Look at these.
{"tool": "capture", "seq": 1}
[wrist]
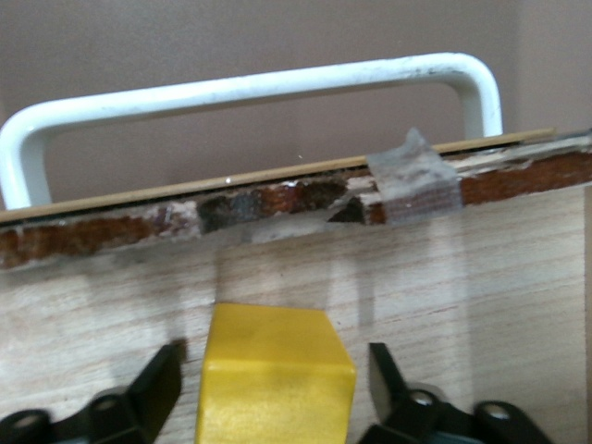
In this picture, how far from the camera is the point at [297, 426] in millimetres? 116
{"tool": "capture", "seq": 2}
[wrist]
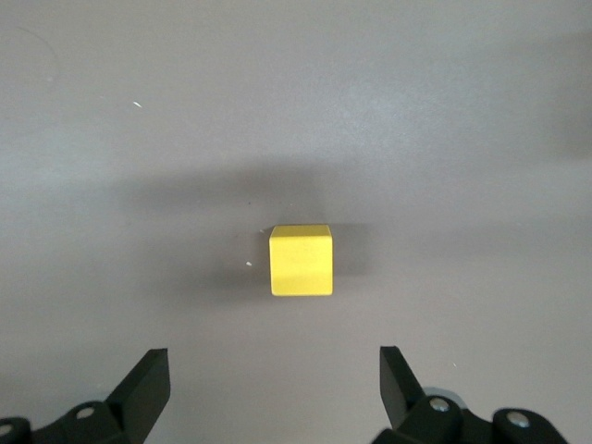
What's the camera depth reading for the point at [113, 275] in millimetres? 341
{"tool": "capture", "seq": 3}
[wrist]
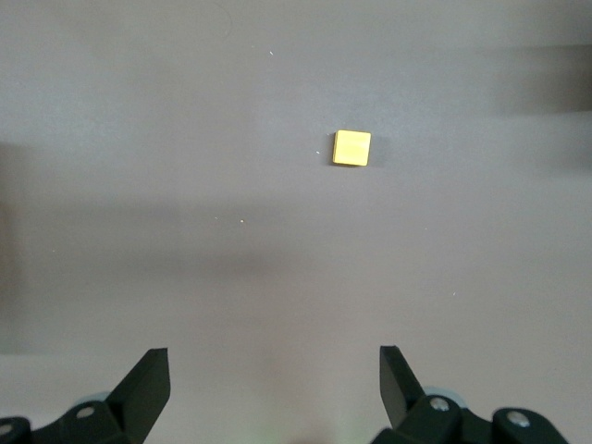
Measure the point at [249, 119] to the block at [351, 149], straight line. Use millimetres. 175
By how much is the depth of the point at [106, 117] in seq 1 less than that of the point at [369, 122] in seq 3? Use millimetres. 473
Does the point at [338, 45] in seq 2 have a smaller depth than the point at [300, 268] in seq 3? Yes.
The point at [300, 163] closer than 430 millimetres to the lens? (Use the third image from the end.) Yes.
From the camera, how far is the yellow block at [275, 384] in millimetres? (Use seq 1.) 113
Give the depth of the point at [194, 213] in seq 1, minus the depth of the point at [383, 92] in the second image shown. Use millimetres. -222
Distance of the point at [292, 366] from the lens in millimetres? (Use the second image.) 356
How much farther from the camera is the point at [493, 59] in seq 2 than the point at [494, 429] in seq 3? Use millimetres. 202
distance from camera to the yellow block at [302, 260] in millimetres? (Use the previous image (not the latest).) 286
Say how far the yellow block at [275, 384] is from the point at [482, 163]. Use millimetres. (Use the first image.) 89
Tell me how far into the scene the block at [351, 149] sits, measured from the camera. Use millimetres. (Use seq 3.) 544
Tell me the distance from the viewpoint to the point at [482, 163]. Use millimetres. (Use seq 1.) 92
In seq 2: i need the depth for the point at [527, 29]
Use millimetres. 295
